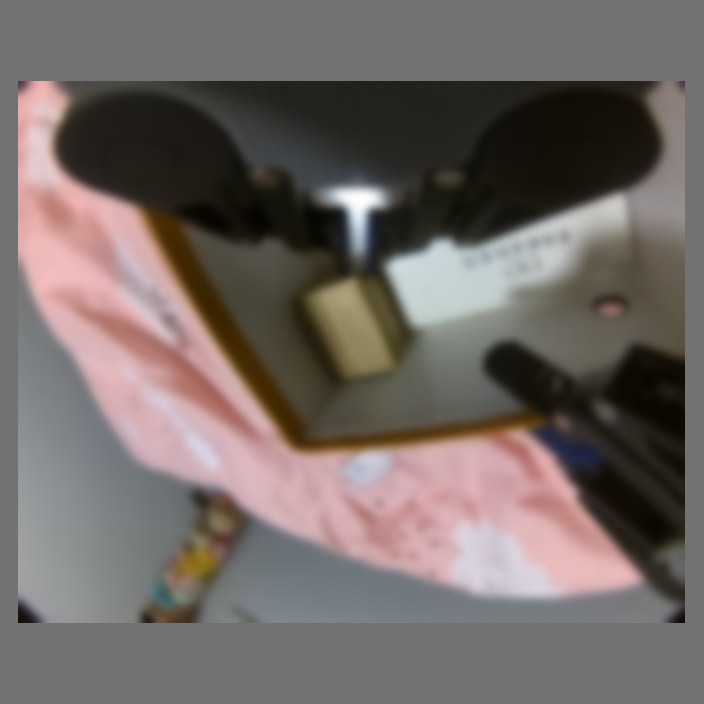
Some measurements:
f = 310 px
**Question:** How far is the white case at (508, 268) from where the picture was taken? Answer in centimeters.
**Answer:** ~16.0 centimeters

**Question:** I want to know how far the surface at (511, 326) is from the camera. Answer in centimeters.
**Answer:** ~16.1 centimeters

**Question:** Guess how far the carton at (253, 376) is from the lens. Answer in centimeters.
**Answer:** ~13.9 centimeters

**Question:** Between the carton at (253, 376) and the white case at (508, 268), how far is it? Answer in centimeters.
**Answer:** ~14.8 centimeters

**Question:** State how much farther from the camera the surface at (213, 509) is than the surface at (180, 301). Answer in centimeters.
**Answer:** ~121.8 centimeters

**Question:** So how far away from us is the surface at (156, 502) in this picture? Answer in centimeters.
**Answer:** ~128.5 centimeters

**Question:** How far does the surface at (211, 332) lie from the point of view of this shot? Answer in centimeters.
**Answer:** ~12.2 centimeters

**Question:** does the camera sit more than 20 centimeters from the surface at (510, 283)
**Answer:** Nope

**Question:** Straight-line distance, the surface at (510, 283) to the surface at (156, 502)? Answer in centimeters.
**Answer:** ~186.9 centimeters

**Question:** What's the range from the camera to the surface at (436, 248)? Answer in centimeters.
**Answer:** ~16.5 centimeters

